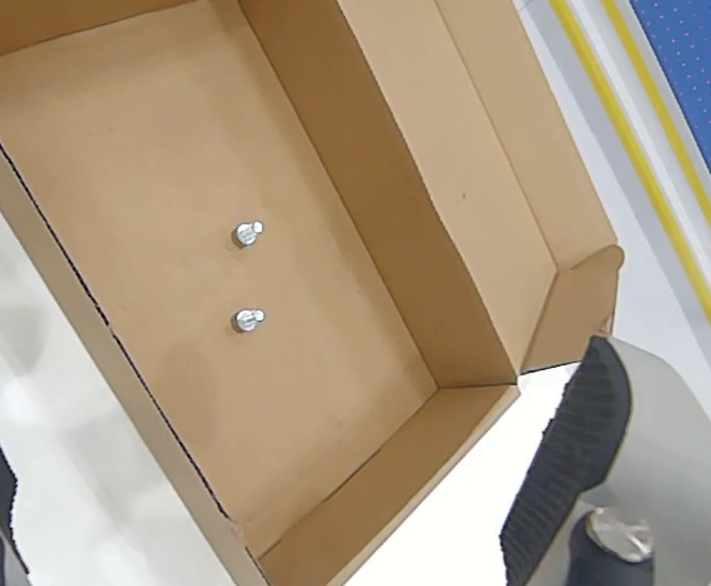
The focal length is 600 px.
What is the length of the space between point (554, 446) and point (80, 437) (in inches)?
10.35

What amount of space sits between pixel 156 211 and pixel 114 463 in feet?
0.461

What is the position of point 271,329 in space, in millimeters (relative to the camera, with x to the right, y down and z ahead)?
(-55, 27, 369)

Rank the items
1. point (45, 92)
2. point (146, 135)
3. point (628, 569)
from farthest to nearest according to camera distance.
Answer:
1. point (146, 135)
2. point (45, 92)
3. point (628, 569)

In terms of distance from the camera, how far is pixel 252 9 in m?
0.392

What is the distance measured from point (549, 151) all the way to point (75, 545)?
0.484 meters

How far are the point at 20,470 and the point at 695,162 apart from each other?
2209mm

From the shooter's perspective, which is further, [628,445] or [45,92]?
[45,92]

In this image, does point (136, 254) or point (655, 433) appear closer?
point (655, 433)

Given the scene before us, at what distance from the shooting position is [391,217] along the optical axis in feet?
1.334

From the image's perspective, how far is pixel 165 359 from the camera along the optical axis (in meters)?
0.322

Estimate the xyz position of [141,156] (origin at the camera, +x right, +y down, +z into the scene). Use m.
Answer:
(-0.125, -0.076, 0.335)

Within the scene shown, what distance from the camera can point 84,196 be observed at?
12.18 inches

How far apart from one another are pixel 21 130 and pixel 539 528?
0.308 metres

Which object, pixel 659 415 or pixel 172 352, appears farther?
pixel 172 352

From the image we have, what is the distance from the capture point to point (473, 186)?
48.9cm

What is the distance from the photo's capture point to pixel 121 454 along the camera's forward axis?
303mm

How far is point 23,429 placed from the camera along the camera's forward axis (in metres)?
0.275

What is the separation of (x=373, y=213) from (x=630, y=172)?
1883 mm

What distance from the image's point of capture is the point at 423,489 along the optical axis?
0.332 metres

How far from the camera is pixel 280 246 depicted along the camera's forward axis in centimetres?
38.4

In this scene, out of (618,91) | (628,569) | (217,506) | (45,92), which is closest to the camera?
(628,569)

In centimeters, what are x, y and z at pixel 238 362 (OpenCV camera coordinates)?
(-7.2, 4.5, 35.1)
